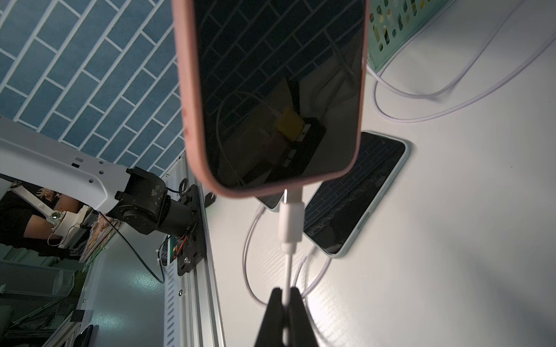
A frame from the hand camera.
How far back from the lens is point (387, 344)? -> ~17.8 cm
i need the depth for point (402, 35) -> ~30.8 cm
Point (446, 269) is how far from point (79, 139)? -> ~79.7 cm
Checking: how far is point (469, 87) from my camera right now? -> ~23.3 cm
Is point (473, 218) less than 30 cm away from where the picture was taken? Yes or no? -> yes
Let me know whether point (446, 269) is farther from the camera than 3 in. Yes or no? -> yes
